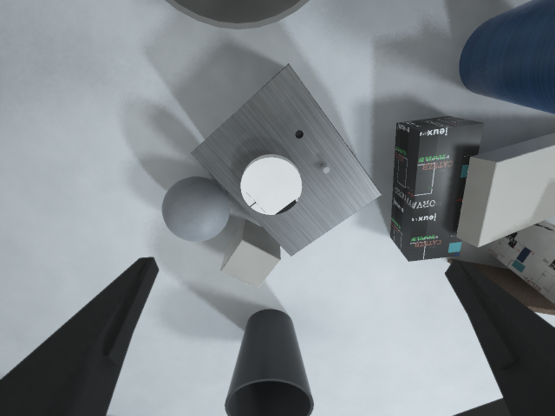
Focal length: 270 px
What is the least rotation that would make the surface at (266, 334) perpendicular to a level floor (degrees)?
Roughly 8 deg.
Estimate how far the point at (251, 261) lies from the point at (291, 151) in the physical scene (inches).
Roughly 4 in.
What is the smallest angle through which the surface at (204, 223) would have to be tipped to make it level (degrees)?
Roughly 25 deg.
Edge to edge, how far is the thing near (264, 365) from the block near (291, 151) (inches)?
Roughly 4 in.
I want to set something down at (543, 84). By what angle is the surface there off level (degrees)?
Roughly 84 deg.
